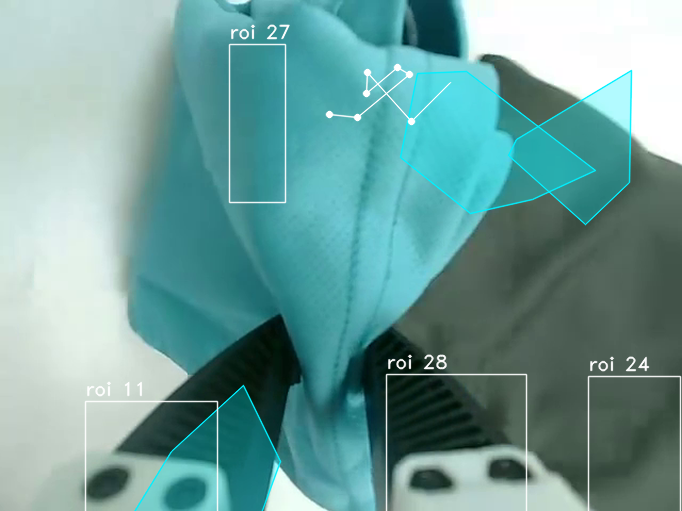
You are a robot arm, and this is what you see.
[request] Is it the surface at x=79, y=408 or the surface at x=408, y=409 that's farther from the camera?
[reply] The surface at x=79, y=408 is the farther one.
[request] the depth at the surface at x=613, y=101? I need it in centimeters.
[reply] Estimated at 23.1 cm.
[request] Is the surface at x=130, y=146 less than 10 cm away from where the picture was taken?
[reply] No.
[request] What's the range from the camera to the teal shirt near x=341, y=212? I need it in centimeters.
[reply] 10.0 cm, roughly.
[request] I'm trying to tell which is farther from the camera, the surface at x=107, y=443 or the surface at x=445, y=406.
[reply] That's the surface at x=107, y=443.
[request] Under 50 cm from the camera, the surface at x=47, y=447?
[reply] Yes.
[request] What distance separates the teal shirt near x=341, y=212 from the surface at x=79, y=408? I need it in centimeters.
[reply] 21.4 cm or so.
